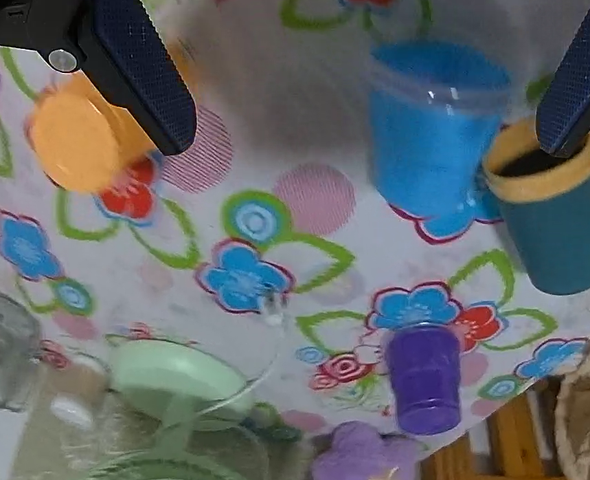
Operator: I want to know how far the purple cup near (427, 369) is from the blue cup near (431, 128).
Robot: 21.1 centimetres
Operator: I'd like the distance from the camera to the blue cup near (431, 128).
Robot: 16.1 centimetres
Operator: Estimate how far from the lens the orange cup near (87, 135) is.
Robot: 16.7 centimetres
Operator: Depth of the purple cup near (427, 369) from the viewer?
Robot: 30.6 centimetres
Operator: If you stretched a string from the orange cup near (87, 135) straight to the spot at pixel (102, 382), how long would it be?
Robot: 38.9 centimetres
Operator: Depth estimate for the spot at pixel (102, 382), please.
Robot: 45.8 centimetres
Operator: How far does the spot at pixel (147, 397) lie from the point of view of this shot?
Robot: 44.3 centimetres
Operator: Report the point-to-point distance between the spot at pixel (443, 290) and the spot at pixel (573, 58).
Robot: 25.2 centimetres
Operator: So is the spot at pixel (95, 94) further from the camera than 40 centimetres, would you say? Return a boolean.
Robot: false
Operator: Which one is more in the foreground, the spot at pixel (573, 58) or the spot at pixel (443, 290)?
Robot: the spot at pixel (573, 58)
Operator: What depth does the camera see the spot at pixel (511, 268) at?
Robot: 28.6 centimetres
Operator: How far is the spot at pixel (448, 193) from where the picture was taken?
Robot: 19.7 centimetres
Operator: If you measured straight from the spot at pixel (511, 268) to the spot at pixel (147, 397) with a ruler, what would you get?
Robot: 40.1 centimetres
